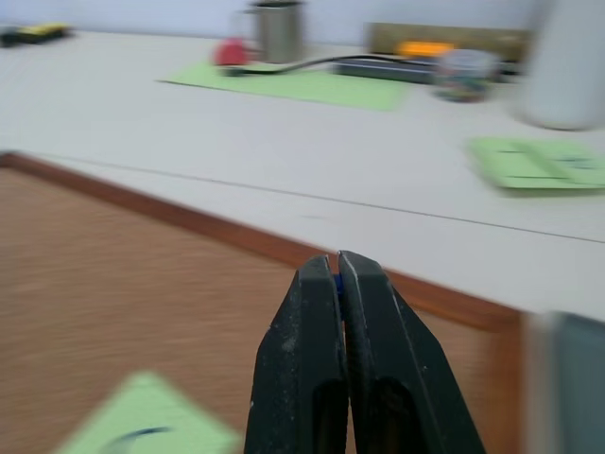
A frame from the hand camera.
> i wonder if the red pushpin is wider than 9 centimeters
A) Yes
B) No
B) No
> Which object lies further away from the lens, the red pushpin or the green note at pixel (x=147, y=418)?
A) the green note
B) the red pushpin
B) the red pushpin
